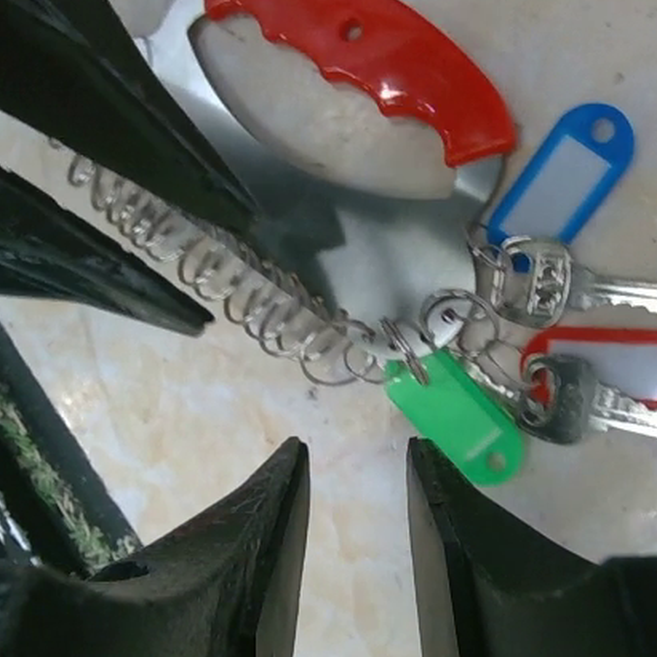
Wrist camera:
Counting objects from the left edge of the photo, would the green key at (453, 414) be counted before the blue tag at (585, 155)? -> Yes
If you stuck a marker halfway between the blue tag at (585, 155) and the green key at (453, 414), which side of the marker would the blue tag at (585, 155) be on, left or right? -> Right
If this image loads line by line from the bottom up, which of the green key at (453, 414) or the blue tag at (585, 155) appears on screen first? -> The green key
